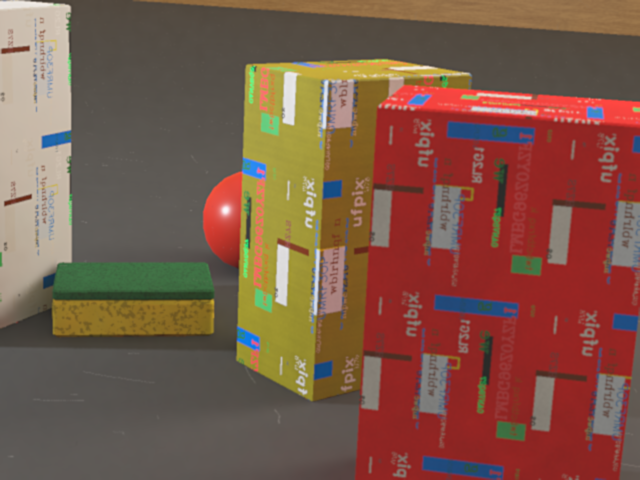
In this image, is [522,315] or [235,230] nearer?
[522,315]

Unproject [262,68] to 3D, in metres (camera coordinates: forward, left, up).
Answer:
(0.582, 0.028, 0.083)

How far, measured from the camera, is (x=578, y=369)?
437 mm

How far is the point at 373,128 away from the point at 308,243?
0.062m

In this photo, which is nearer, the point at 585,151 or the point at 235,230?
the point at 585,151

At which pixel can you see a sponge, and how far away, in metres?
(132, 299), 0.654 metres

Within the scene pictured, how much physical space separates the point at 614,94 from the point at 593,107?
4.612 ft

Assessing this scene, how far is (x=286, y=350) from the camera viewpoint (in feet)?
1.947

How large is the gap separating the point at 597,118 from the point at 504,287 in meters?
0.068

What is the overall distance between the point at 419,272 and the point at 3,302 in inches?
12.00

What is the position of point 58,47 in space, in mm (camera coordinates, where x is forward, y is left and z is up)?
(670, 145, 107)

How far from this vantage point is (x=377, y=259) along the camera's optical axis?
44.2cm

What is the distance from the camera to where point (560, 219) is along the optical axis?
1.395 feet

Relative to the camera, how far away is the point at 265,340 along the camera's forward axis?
607 millimetres

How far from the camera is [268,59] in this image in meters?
2.047

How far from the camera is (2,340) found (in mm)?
646

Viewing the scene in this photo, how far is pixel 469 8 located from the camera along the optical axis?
10.068 feet

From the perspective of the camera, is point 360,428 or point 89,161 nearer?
point 360,428
